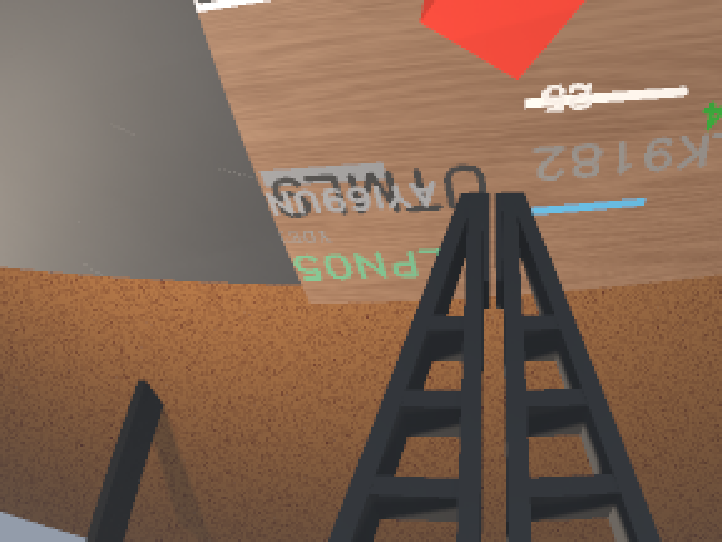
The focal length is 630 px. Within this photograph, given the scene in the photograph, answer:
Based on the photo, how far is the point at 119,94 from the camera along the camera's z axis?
241mm

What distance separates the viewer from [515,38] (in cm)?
16.2

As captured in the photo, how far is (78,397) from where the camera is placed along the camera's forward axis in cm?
247.9

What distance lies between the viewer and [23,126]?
0.264m

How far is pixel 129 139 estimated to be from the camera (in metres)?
0.258

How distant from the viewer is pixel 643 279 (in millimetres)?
278

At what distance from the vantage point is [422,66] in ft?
0.691

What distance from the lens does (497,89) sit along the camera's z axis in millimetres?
213

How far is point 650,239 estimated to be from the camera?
0.258 m
